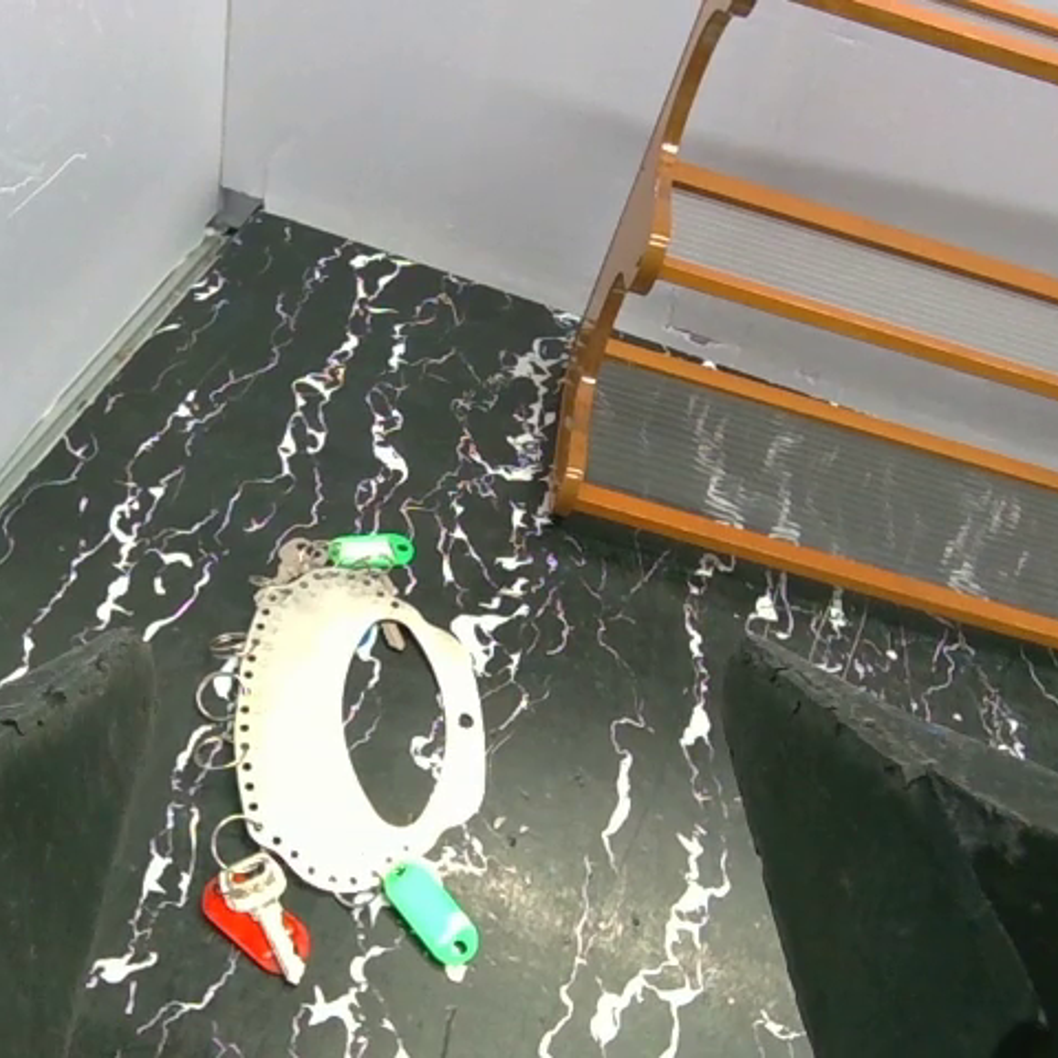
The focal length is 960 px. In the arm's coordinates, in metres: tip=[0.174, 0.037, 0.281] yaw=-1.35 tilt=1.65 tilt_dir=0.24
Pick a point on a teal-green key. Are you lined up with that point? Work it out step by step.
Teal-green key: at (419, 898)
Where the gripper would land, going straight down: below the picture
Offset right in the picture: about 0.050 m
Offset up in the picture: about 0.079 m
Picture right, in the arm's axes = (cos(yaw), sin(yaw)) = (cos(-1.35), sin(-1.35)) = (0.219, -0.976)
Picture up, in the arm's axes = (-sin(yaw), cos(yaw)) = (0.976, 0.219)
Move = offset right * picture right + offset up * picture up = 0.050 * (0.219, -0.976) + 0.079 * (0.976, 0.219) = (0.088, -0.031) m
Goal = tip + move = (0.174, 0.037) + (0.088, -0.031) = (0.262, 0.006) m
Length of the move = sqrt(0.088^2 + (-0.031)^2) = 0.093 m
Lined up (within 0.02 m)? 0.093 >= 0.02, so no
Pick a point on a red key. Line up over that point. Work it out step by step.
Red key: at (239, 926)
Where the gripper would land, going straight down: below the picture
Offset right in the picture: about -0.022 m
Offset up in the picture: about 0.060 m
Picture right, in the arm's axes = (cos(yaw), sin(yaw)) = (cos(-1.35), sin(-1.35)) = (0.219, -0.976)
Picture up, in the arm's axes = (-sin(yaw), cos(yaw)) = (0.976, 0.219)
Move = offset right * picture right + offset up * picture up = -0.022 * (0.219, -0.976) + 0.060 * (0.976, 0.219) = (0.054, 0.035) m
Goal = tip + move = (0.174, 0.037) + (0.054, 0.035) = (0.228, 0.072) m
Length of the move = sqrt(0.054^2 + 0.035^2) = 0.064 m
Already lined up (within 0.02 m)? 0.064 >= 0.02, so no
